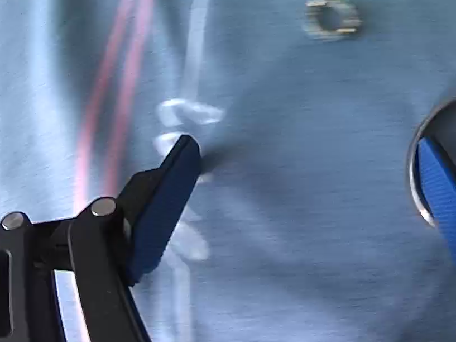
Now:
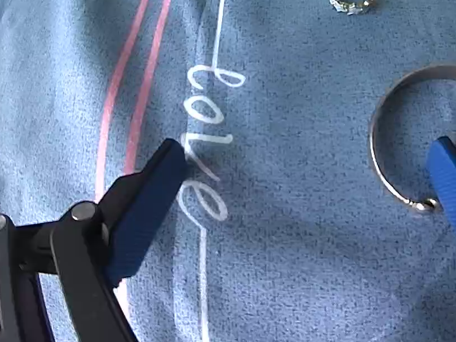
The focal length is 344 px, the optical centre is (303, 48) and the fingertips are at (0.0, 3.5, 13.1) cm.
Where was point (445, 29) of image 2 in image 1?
[433, 55]
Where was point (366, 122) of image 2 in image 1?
[348, 159]
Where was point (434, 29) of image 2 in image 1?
[421, 55]
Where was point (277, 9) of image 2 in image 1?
[254, 36]
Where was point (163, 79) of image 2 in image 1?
[137, 113]
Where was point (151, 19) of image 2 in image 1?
[128, 47]
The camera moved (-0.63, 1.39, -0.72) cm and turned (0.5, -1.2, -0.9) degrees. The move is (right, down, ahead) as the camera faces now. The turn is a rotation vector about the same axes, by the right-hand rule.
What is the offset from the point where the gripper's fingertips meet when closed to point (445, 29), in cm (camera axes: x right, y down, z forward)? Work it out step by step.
Same point in image 1: (433, 55)
Lens distortion: small
Without the rotation = (433, 55) rotated by (-0.5, 1.2, 0.9) degrees = (441, 60)
Shift in y = 60 − 29 = 31 px
Pixels from centre = 60 − 48 = 12 px
Depth = (focal length × move down − pixels from centre × move ahead) ÷ shift = (344 × 1.39 − 12 × (-0.72)) ÷ 31 = (478.16 − (-8.64)) ÷ 31 = 486.8 ÷ 31 = 15.7 cm
Right of the camera ≈ 6.9 cm
Down from the camera ≈ -0.9 cm
From the fingertips = (right, down, depth) − fingertips = (6.9, -0.9, 15.7) − (0.0, 3.5, 13.1) = (6.9, -4.4, 2.6) cm
Between the fingers? no
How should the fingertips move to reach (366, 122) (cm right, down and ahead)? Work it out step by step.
Same point in image 1: (348, 159)
Lens distortion: too large to triangulate
Depth by eye ≈ 12.7 cm
Right of the camera = (x − centre x) × depth ÷ focal length = (366 − 303) × 12.7 ÷ 344 = 2.3 cm
Down from the camera = (y − centre y) × depth ÷ focal length = (122 − 48) × 12.7 ÷ 344 = 2.7 cm
From the fingertips = (right, down, depth) − fingertips = (2.3, 2.7, 12.7) − (0.0, 3.5, 13.1) = (2.3, -0.8, -0.4) cm
Between the fingers? maybe
